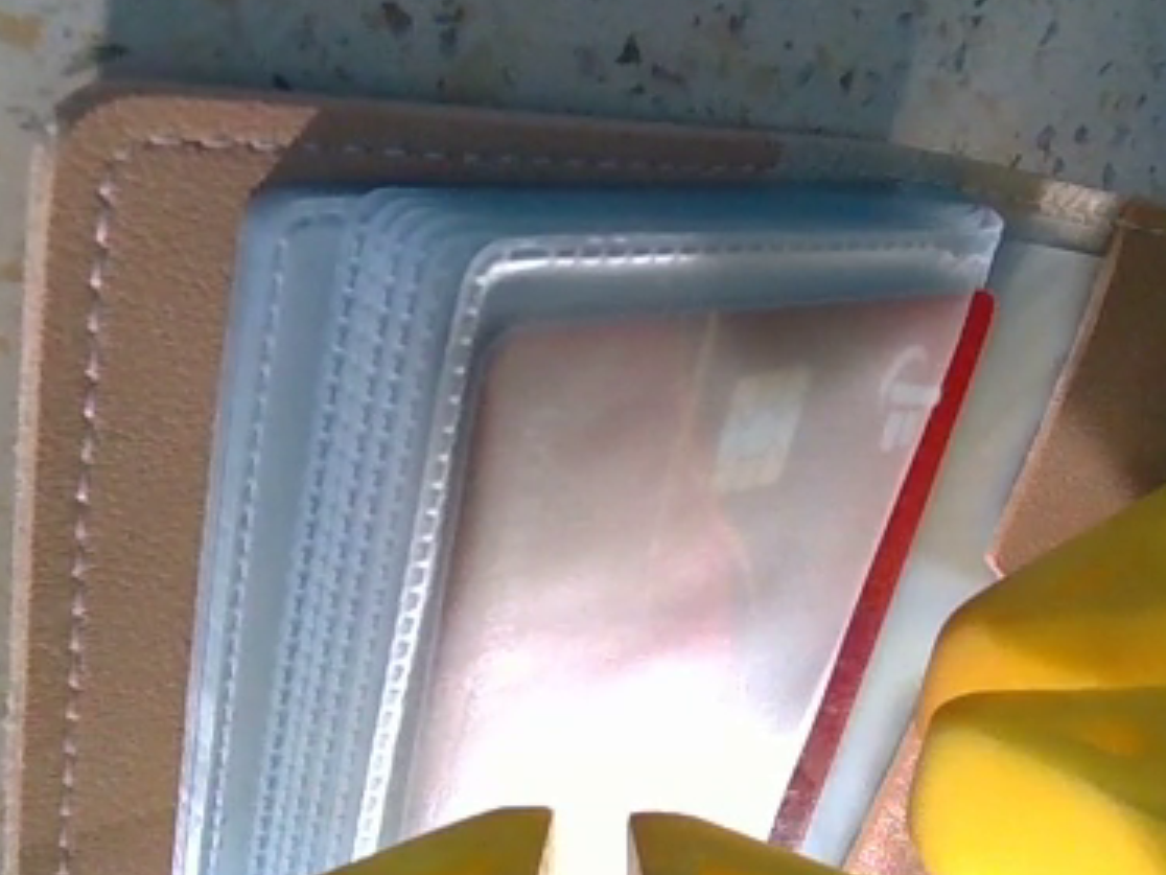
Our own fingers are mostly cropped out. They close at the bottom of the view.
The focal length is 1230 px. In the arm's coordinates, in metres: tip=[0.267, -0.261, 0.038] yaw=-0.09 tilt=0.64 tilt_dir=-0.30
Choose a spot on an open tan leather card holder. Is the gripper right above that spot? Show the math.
Open tan leather card holder: at (136, 459)
Going straight down, the gripper lands at: (517, 787)
Error right in the picture ≈ -0.019 m
Error up in the picture ≈ 0.034 m
Picture right, in the arm's axes = (cos(yaw), sin(yaw)) = (cos(-0.09), sin(-0.09)) = (0.996, -0.090)
Picture up, in the arm's axes = (-sin(yaw), cos(yaw)) = (0.090, 0.996)
Move = error right × picture right + error up × picture up = -0.019 × (0.996, -0.090) + 0.034 × (0.090, 0.996) = (-0.016, 0.036) m
Target = tip + move = (0.267, -0.261) + (-0.016, 0.036) = (0.251, -0.225) m
Distance to move = √((-0.016)² + 0.036²) = 0.039 m
Lined up (within 0.02 m)? 0.039 ≥ 0.02, so no
